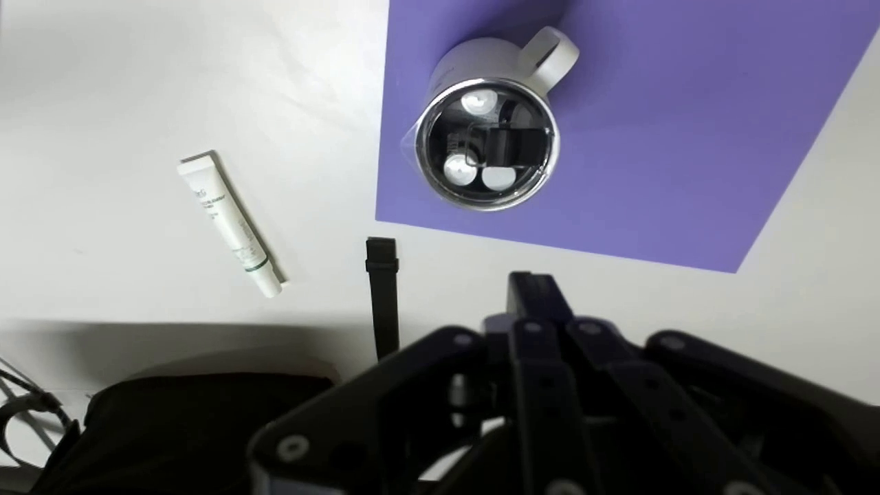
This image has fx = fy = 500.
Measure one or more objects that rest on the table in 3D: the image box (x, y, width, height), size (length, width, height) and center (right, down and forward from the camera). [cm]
- white tube: [177, 153, 105, 145]; [13.8, 2.9, 2.0]; [-17.8, -1.8, 45.0] cm

